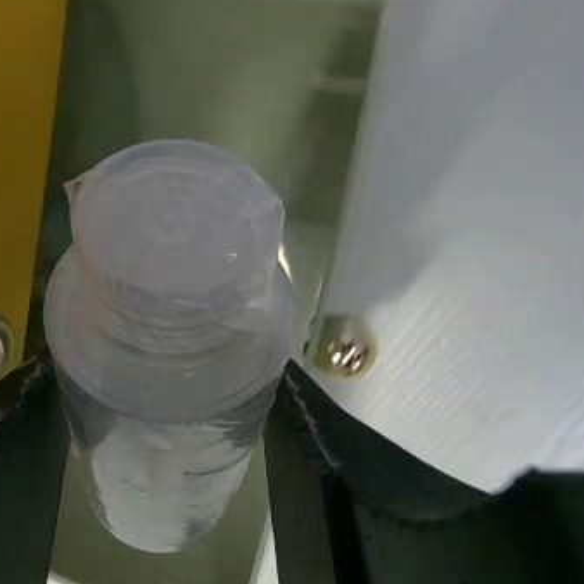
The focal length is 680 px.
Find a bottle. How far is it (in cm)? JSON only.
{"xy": [170, 301], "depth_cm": 9.5}
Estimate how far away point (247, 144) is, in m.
0.197
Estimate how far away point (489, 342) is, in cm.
26.9
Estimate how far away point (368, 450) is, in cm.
8.9
